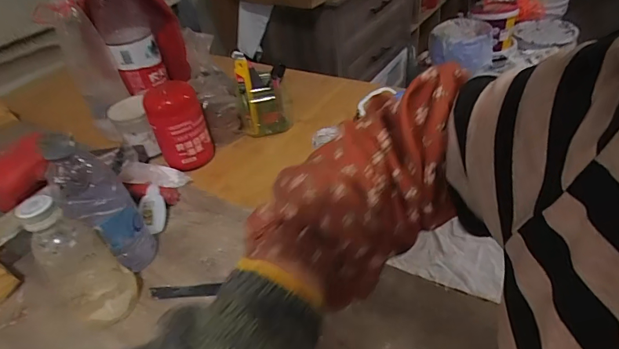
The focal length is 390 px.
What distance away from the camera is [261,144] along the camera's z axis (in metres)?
0.705

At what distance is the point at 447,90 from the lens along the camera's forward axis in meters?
0.252

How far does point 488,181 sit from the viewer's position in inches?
9.39

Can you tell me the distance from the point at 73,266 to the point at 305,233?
11.12 inches

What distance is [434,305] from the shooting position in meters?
0.421

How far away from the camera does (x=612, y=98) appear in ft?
0.602

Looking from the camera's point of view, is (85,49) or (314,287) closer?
(314,287)

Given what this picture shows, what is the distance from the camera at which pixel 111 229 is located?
0.449 metres

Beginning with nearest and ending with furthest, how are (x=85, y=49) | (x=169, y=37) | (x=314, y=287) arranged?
(x=314, y=287), (x=85, y=49), (x=169, y=37)

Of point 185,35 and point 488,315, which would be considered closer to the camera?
point 488,315

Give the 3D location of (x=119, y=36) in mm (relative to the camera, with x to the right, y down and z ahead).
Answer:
(-370, -269, 762)

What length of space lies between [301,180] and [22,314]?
1.433 feet

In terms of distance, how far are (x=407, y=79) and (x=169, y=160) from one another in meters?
1.695

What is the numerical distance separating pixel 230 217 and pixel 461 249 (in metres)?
0.309

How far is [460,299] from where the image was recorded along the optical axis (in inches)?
16.74

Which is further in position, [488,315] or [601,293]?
[488,315]

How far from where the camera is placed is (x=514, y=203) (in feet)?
0.739

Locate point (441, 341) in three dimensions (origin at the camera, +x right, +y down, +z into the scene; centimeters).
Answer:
(13.0, 16.4, 38.7)

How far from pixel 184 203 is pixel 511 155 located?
0.482m

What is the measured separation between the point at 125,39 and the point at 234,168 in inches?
14.44

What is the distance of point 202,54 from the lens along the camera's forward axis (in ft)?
2.794

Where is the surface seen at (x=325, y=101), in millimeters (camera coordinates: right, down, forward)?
(34, -158, 842)

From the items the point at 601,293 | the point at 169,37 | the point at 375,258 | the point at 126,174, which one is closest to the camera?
the point at 601,293
